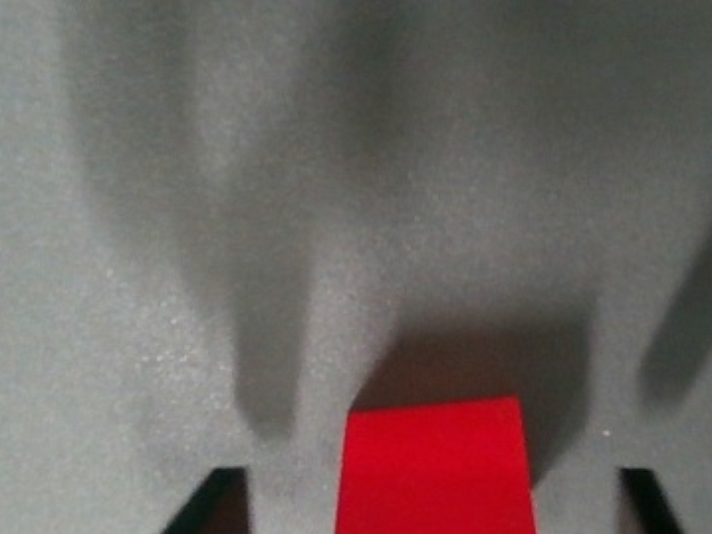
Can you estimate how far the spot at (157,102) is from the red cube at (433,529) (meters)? About 0.081 m
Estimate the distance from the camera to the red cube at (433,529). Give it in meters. About 0.128 m
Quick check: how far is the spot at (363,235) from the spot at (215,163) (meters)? About 0.026 m
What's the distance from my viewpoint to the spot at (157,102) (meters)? About 0.118 m
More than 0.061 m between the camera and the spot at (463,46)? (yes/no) Yes
